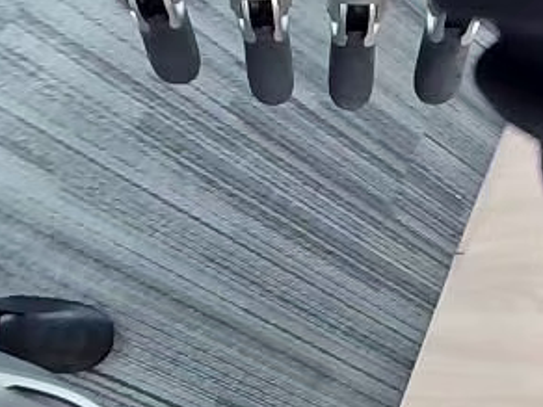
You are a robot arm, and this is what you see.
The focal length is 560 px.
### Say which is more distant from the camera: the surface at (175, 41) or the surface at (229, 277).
The surface at (229, 277)

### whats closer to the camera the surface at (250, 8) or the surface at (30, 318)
The surface at (250, 8)

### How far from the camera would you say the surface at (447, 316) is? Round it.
68 centimeters

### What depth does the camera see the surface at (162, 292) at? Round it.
60 centimeters

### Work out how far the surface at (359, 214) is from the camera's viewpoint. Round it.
69 centimeters

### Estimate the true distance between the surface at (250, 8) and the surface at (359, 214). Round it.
56 centimeters

